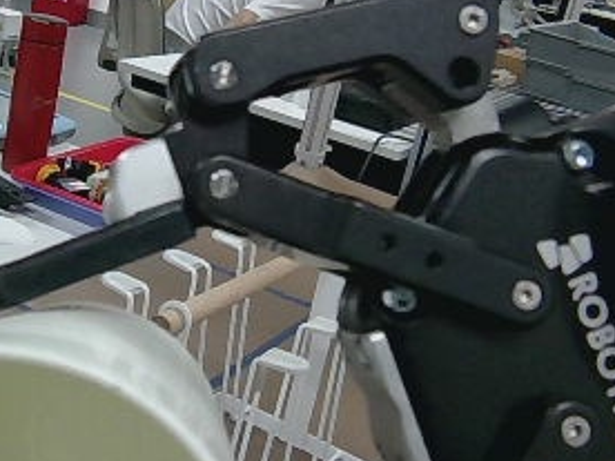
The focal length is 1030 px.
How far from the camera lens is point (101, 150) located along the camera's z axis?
1.509 meters

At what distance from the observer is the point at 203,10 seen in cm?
279.6

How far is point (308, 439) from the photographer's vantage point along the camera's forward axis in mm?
770

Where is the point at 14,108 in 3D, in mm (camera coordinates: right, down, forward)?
(-402, -169, 1383)

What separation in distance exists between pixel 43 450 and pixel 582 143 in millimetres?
121

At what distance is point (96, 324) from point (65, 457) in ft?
0.113

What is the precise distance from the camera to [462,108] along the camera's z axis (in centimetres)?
20.0

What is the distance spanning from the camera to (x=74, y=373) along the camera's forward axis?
15.2cm

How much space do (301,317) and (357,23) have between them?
0.830 m

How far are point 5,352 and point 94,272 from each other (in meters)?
0.029

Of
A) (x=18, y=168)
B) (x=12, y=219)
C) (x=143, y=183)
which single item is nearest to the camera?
(x=143, y=183)

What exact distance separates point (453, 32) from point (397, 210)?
0.035 m

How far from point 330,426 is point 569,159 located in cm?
58.0

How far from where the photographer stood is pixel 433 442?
0.630 feet

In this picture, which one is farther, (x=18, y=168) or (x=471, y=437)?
(x=18, y=168)

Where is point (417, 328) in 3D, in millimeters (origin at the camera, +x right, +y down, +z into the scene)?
(20, 18, 191)

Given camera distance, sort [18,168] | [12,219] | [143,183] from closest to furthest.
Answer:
[143,183] → [12,219] → [18,168]

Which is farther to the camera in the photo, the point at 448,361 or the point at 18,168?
the point at 18,168

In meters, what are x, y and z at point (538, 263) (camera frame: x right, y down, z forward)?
(0.042, 0.006, 0.196)

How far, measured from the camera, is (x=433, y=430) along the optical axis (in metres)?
0.192

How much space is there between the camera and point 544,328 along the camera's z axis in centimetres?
19.6

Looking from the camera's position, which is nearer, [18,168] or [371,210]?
[371,210]

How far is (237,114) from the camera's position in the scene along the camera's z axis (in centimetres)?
18.5
